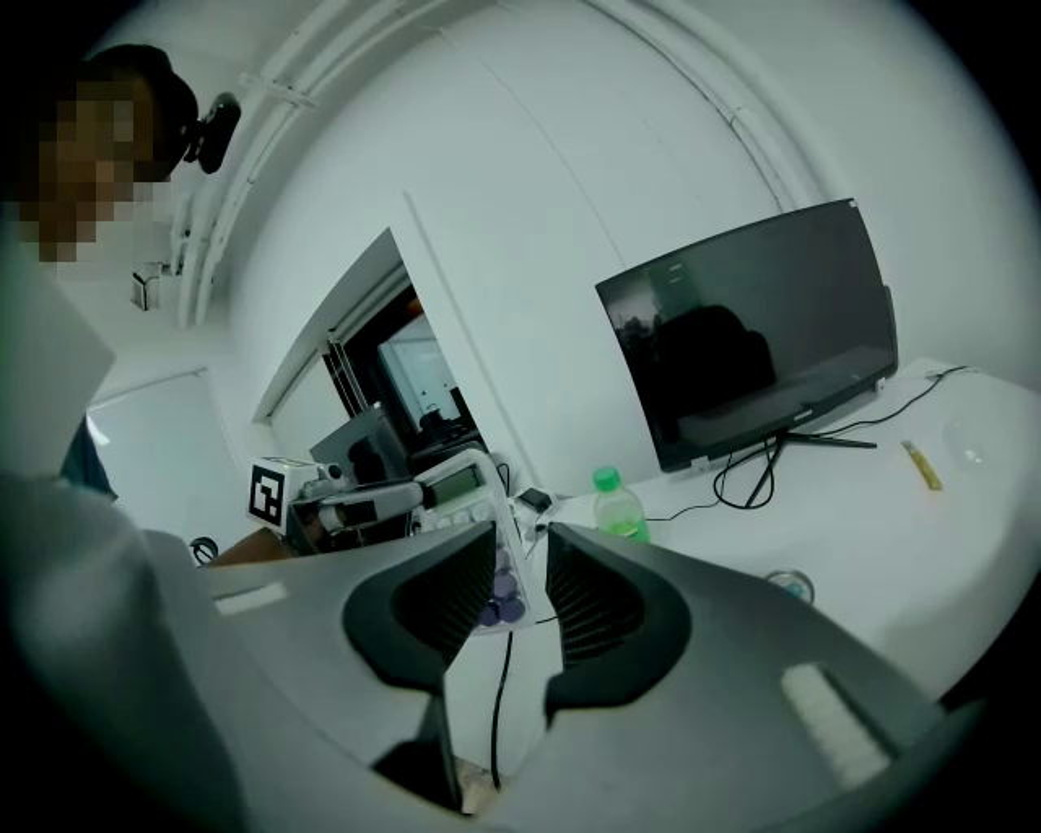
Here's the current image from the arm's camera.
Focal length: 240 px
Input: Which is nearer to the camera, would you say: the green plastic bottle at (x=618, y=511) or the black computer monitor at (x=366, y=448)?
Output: green plastic bottle
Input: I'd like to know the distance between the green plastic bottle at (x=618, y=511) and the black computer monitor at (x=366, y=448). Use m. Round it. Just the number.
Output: 0.69
